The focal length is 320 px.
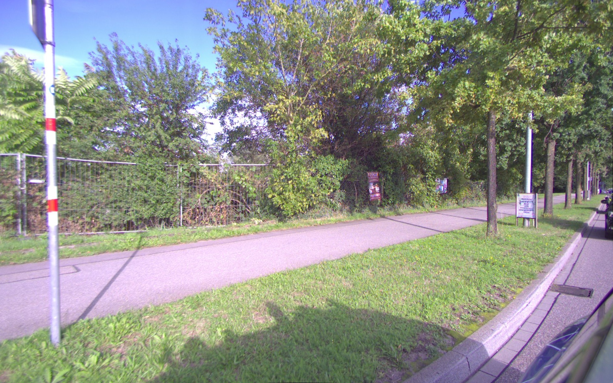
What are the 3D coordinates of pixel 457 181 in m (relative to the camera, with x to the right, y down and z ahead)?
(9.97, -0.42, 20.36)

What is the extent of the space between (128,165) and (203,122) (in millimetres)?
2731

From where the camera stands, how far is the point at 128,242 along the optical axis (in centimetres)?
653

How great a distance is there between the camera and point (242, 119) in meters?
12.2

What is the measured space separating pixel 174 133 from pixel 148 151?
1.59 metres

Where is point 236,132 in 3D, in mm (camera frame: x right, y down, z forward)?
(-2343, -1871, 11200)

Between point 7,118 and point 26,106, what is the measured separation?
0.51m

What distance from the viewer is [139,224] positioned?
946cm

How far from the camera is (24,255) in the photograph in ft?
17.4

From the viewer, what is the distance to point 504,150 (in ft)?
47.5

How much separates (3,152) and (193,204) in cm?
470

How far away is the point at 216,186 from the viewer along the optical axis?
995 cm

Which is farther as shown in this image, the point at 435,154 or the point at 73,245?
the point at 435,154

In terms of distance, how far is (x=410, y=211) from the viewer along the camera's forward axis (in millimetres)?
14949

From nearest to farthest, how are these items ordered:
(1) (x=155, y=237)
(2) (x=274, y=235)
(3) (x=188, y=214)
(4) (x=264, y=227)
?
(1) (x=155, y=237), (2) (x=274, y=235), (4) (x=264, y=227), (3) (x=188, y=214)

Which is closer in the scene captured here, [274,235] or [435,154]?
[274,235]

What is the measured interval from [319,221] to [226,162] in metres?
3.45

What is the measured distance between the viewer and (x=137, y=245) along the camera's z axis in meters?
6.43

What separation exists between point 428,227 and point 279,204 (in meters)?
4.94

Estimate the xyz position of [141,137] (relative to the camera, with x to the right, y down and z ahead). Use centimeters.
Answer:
(-443, -134, 870)

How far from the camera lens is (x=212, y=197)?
389 inches

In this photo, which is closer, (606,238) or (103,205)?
(103,205)

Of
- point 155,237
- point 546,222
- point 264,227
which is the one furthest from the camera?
point 546,222
